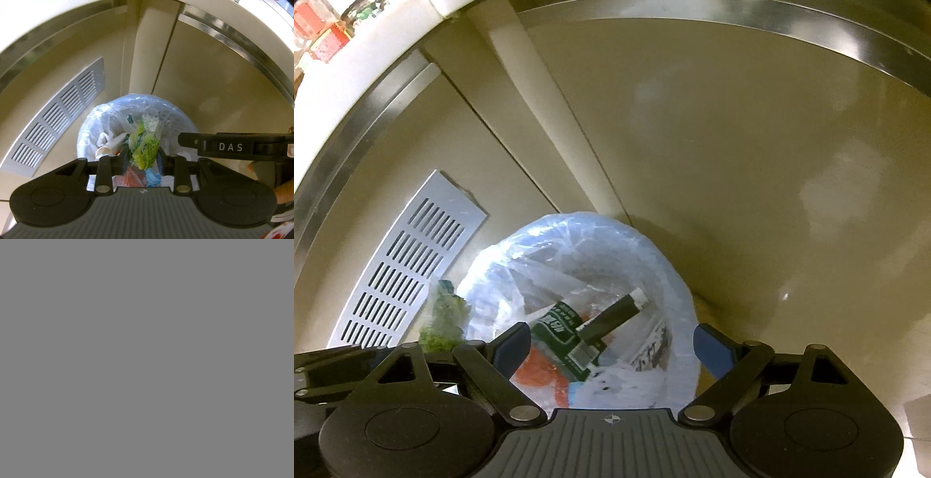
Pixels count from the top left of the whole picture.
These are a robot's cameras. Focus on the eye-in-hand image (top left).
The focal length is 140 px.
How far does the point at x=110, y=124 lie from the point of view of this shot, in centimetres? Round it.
Roughly 29 cm from the viewpoint.
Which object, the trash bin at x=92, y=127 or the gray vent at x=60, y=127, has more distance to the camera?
That would be the trash bin.
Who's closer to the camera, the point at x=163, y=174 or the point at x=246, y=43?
I'd say the point at x=163, y=174.
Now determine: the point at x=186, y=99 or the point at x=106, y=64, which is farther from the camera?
The point at x=186, y=99 is deeper.
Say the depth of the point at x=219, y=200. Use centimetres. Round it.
It's about 5 cm away.
